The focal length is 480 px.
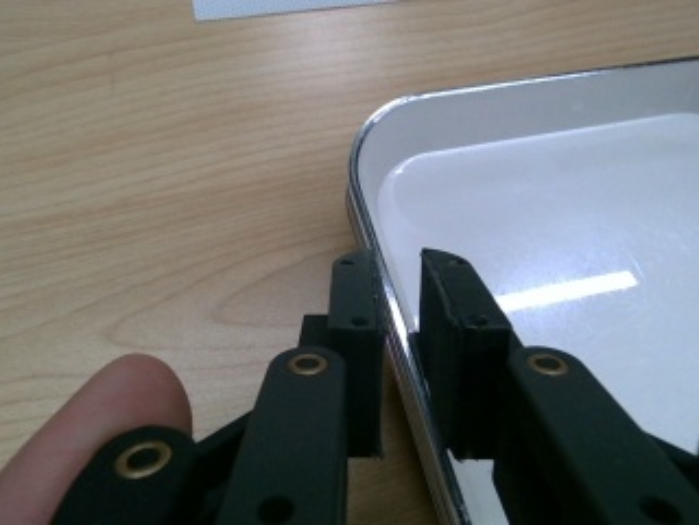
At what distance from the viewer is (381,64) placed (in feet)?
0.614

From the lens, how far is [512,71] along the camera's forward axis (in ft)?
0.625

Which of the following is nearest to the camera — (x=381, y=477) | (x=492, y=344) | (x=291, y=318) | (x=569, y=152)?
(x=492, y=344)

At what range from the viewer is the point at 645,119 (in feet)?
0.551

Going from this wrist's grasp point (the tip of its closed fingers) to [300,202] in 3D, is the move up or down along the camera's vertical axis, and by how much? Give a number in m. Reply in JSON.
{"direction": "up", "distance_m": 0.027}

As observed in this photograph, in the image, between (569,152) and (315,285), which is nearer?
(315,285)

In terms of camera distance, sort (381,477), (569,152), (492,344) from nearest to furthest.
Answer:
(492,344)
(381,477)
(569,152)

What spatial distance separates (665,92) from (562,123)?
38 millimetres

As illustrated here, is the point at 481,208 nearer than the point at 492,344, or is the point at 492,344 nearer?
the point at 492,344

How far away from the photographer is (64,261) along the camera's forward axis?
0.137m

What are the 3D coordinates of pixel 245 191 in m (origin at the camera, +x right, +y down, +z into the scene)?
(-0.033, -0.023, 0.153)

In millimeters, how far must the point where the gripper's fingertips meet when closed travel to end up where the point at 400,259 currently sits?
19

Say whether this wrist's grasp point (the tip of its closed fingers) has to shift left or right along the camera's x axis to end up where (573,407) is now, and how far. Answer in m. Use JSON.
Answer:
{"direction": "right", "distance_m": 0.017}

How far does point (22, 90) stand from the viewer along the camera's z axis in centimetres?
16.9

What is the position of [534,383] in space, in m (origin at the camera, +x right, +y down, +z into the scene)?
(0.025, 0.016, 0.063)

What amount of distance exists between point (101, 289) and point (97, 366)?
0.022 metres

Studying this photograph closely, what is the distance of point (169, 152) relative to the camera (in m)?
0.159

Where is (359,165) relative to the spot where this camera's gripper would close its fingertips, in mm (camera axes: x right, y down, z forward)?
(-9, -32, 5)

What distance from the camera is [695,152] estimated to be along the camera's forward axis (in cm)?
16.1

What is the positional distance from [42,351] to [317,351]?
0.093m

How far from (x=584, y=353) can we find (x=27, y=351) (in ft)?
0.469

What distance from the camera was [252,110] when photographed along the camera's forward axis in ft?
0.560

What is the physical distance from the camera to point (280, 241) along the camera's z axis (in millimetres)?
145

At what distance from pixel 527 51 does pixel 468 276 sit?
0.154 m

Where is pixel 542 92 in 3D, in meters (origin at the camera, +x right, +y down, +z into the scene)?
(0.060, -0.052, 0.145)

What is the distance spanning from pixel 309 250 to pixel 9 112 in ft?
0.384

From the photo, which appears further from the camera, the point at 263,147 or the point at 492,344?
the point at 263,147
